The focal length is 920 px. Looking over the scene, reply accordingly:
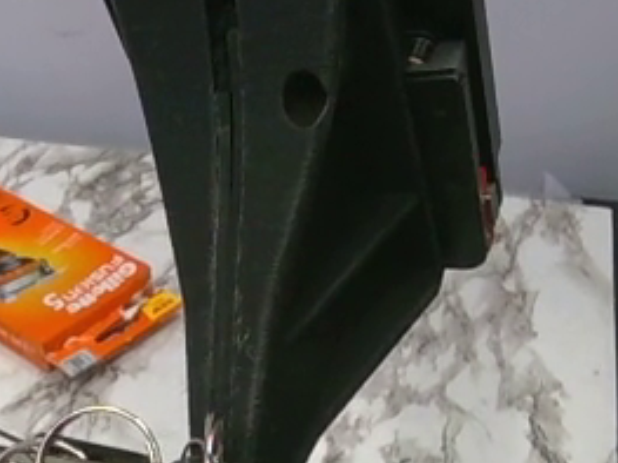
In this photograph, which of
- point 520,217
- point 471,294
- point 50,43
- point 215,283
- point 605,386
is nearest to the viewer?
point 215,283

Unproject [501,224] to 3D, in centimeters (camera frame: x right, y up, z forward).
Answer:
(14.3, 0.4, 70.7)

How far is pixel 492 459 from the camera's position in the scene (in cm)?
52.3

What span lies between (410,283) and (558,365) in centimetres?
41.5

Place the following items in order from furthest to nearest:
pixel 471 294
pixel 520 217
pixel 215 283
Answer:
pixel 520 217 > pixel 471 294 > pixel 215 283

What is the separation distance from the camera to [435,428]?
0.541 metres

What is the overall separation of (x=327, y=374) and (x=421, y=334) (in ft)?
1.414

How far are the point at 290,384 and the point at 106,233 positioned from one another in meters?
0.541

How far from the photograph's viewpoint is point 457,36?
19.0 cm

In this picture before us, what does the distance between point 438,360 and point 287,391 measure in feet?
1.407

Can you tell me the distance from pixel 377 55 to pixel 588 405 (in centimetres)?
44.0

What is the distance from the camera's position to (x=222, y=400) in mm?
165

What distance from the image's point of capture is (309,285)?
0.175 meters

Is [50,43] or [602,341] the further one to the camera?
[50,43]

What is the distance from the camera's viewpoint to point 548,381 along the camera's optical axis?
0.574 m

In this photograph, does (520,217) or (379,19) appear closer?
(379,19)

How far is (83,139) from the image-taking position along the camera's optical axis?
0.855 m

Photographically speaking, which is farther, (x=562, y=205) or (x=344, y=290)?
(x=562, y=205)

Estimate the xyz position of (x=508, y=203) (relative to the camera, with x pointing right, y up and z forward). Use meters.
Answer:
(0.153, 0.020, 0.729)

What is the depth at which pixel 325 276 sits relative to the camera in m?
0.179

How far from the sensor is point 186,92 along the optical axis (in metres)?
0.173

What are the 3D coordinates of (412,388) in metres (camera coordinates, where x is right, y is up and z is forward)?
(0.064, -0.098, 0.568)

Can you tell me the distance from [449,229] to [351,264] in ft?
0.103
